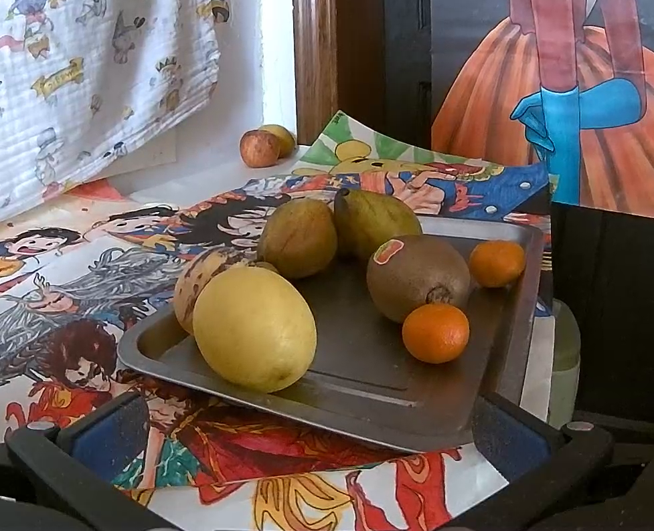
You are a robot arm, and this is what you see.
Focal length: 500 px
A string stretched from the point at [458, 350] to the point at [35, 87] would measure 47.2cm.
A straight line from the point at [511, 253] to the point at [151, 276] would be 25.8cm long.
Between the point at [35, 87] and the point at [511, 253], the lens is nearest to the point at [511, 253].
The point at [422, 302] sits 26.2cm from the camera.
In this image, the depth of the point at [418, 211] is roughly 49.9cm.
The estimated depth of the point at [151, 276] from the camera is 36.1cm.
